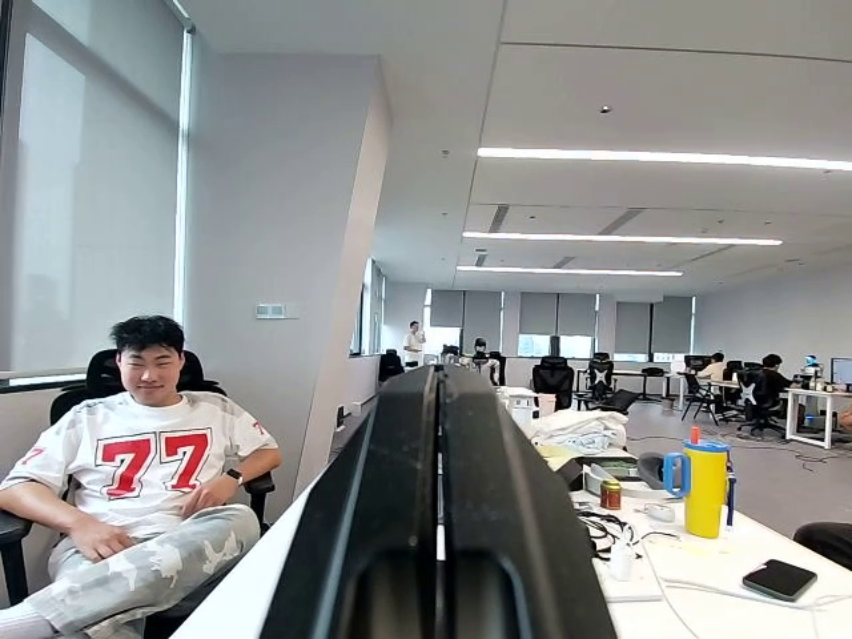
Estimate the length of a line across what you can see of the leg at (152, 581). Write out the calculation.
True size ~ 14.1 cm
Endpoints: (135, 546), (166, 608)
Size in the image = sqrt((166 - 135)**2 + (608 - 546)**2) = 69 px
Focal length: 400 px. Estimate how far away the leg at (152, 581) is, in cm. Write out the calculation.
Distance from the camera = focal length * true size / size in the image = 400 * 14.1 / 69 = 81.7 cm
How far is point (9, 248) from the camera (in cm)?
149.4
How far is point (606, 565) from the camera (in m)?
0.727
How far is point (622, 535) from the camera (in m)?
0.898
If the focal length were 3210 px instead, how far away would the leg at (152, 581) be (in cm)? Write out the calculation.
Distance from the camera = focal length * true size / size in the image = 3210 * 14.1 / 69 = 656.0 cm
